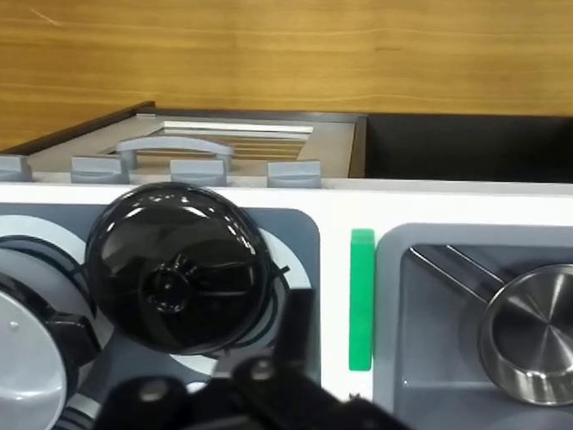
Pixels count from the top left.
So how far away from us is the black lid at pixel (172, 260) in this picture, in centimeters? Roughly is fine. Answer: about 41 cm
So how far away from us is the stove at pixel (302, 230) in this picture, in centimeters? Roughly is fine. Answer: about 40 cm
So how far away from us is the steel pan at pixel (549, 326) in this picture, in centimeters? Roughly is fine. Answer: about 47 cm
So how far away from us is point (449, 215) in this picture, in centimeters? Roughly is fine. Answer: about 39 cm
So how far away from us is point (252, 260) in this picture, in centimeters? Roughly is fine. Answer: about 40 cm
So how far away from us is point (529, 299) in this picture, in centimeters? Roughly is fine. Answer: about 46 cm
